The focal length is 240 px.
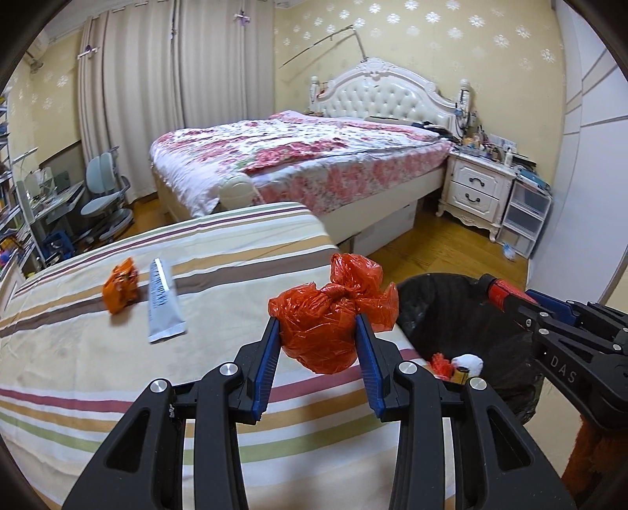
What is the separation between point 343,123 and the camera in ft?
5.73

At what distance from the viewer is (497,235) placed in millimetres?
1463

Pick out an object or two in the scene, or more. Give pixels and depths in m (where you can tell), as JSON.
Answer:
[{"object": "white nightstand", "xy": [474, 192], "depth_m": 1.448}, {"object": "floral bed", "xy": [298, 156], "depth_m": 0.724}, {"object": "white tube", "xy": [160, 301], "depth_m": 0.201}, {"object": "striped bed", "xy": [117, 376]}, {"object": "desk chair", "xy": [105, 196]}, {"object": "orange wrapper", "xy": [120, 284], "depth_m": 0.197}]

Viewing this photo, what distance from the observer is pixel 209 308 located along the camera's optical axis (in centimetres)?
22.0

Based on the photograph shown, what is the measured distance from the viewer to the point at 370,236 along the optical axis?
1272mm

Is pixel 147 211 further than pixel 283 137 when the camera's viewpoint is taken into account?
Yes

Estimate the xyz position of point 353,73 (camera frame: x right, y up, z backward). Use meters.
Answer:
(0.391, 2.061, -1.998)

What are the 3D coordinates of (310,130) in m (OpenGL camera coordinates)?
(-0.044, 0.824, -1.330)

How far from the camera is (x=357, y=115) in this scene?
2.21 m

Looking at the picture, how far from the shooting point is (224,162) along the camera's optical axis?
68.0cm

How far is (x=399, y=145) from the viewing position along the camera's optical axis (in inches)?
42.52

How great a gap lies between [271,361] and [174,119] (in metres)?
3.00

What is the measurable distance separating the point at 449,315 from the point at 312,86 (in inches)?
123.83

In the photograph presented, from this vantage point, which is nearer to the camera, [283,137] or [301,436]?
[301,436]

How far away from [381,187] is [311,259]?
911 mm

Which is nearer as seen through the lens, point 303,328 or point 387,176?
point 303,328

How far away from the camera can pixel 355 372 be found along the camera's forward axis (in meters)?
0.17

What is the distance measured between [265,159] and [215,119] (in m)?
2.45
